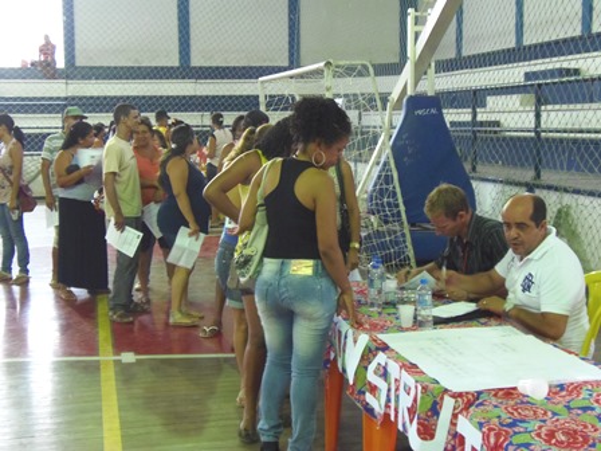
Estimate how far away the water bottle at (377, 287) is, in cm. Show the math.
Edge pixels: (377, 256), (374, 309)
Actual size ≈ 23.2 cm
Apparent size = √((377 − 374)² + (309 − 256)²) = 53 px
Focal length ≈ 850 px
Depth = focal length × actual size / apparent size = 850 × 23.2 / 53 = 372.1 cm
